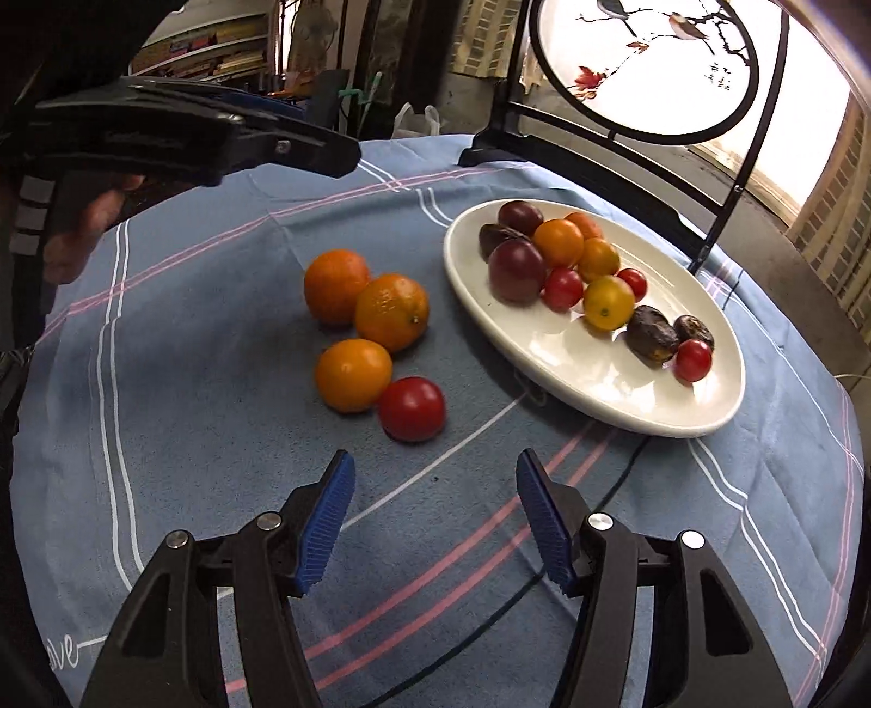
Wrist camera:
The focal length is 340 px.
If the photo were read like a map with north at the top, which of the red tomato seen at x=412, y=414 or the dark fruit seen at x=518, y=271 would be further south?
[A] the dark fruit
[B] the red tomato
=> B
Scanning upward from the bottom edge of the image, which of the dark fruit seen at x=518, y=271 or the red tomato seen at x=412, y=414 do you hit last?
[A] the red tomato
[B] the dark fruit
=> B
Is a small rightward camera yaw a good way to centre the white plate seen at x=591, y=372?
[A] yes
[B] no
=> A
